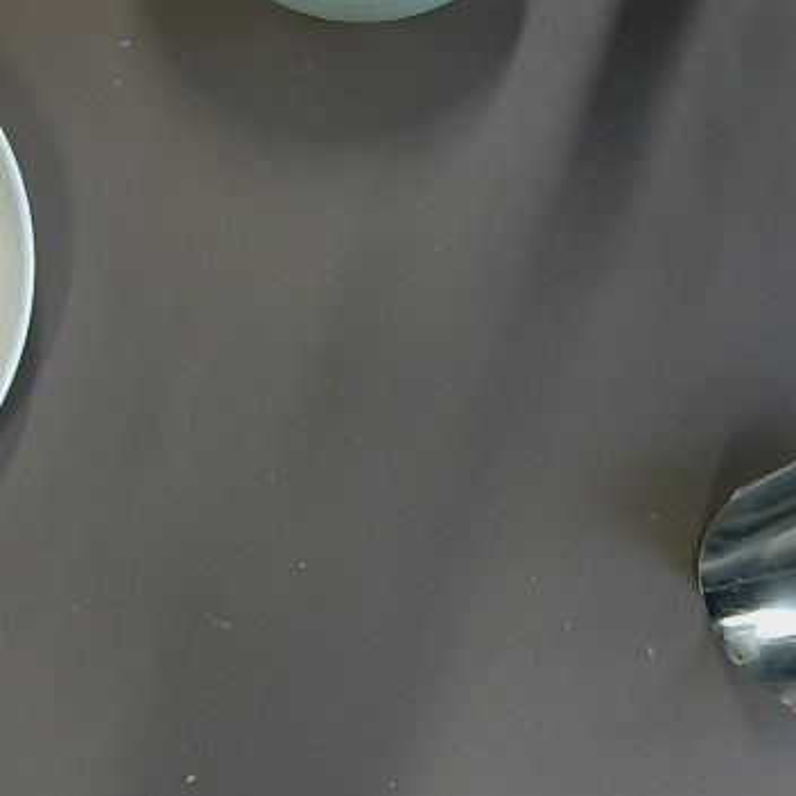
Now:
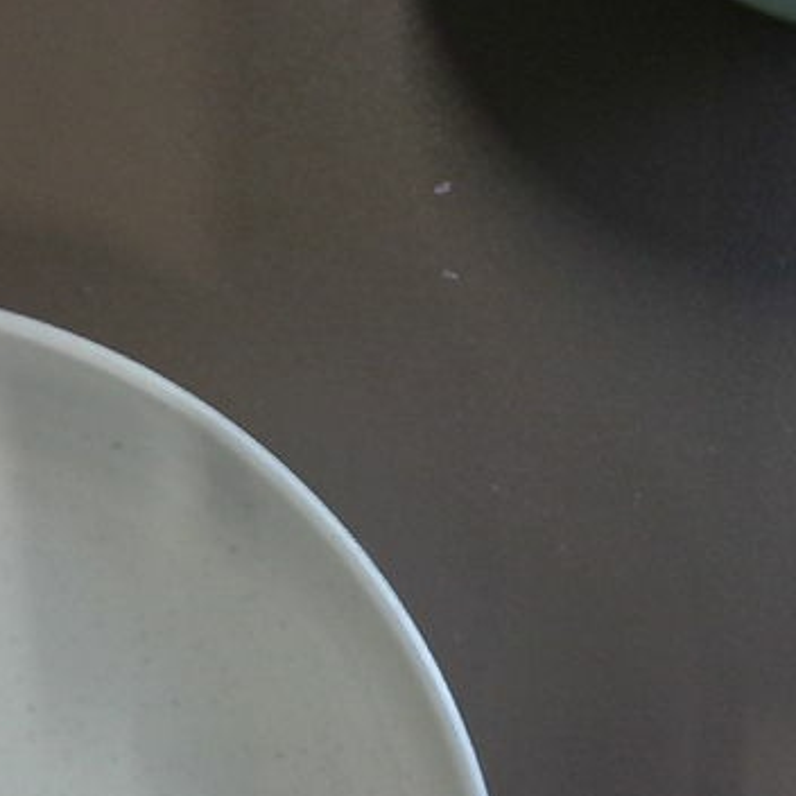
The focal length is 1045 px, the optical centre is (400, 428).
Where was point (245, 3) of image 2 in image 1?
out of view
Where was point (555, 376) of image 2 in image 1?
[146, 137]
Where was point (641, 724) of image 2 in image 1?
[136, 308]
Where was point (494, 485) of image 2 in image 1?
[103, 179]
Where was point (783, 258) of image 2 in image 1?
[264, 113]
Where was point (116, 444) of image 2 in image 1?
out of view
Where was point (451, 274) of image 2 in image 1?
[114, 79]
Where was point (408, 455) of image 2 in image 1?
[68, 155]
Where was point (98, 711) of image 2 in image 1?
out of view
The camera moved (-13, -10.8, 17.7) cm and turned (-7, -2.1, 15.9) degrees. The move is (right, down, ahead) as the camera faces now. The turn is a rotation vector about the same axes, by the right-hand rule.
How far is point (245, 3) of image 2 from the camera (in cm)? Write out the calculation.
Match in image 1: out of view, so can't triangulate
Depth by eye: about 17.5 cm
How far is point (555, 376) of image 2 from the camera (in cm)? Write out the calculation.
Match in image 1: (146, 137)
Lens distortion: small
Without the rotation = (146, 137) rotated by (7, 2.1, -15.9) degrees = (87, 79)
Parallax in x = 87 - 555 = -468 px
Pixels from centre = 87 - 400 = -313 px
Depth = (focal length * move right - pixels from centre * move ahead) / parallax = (1045 * (-13) - (-313) * 17.7) / (-468) = (-13585 - (-5540.1)) / (-468) = -8044.9 / (-468) = 17.2 cm
